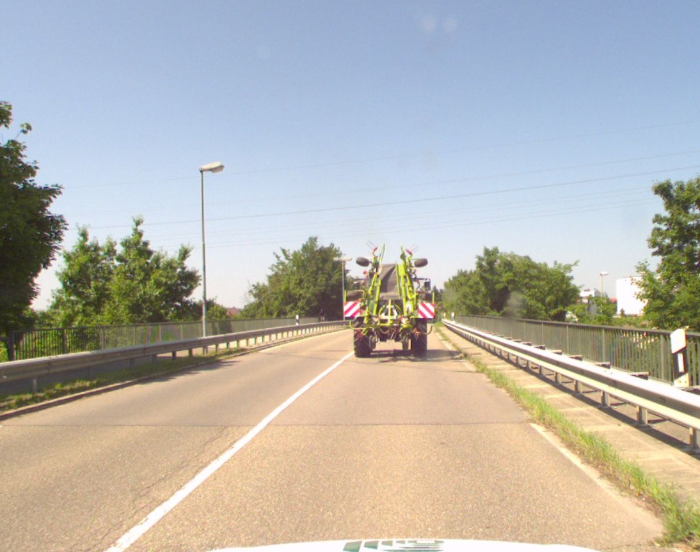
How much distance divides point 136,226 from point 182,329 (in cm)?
842

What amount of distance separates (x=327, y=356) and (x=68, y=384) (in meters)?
8.55

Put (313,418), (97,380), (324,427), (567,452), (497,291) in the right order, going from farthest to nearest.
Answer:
(497,291) → (97,380) → (313,418) → (324,427) → (567,452)

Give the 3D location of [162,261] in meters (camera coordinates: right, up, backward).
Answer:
(-9.84, 0.70, -33.66)

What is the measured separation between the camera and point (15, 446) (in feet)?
24.5

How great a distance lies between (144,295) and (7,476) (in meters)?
26.3

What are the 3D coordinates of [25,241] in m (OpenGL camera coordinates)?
(-7.98, 0.81, -15.93)

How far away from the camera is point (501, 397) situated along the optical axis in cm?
1016

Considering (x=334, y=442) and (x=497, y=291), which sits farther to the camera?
(x=497, y=291)

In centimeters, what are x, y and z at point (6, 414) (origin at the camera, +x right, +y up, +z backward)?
(-497, -201, -926)

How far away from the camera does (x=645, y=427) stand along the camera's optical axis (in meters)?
6.90

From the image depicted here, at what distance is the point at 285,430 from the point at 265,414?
1187 mm

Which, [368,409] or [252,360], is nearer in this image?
[368,409]

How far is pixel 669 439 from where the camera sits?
6188mm

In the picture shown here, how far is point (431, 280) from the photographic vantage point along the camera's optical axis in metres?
20.9

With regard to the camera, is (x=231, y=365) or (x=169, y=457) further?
(x=231, y=365)

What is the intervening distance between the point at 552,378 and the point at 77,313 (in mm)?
25743

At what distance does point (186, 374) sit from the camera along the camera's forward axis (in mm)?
15628

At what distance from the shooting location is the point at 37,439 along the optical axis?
25.8ft

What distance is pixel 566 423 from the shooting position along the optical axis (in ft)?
23.4

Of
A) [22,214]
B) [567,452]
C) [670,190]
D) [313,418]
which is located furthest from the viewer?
[670,190]

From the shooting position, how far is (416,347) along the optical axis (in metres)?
18.8

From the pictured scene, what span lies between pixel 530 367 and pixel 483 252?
31344mm
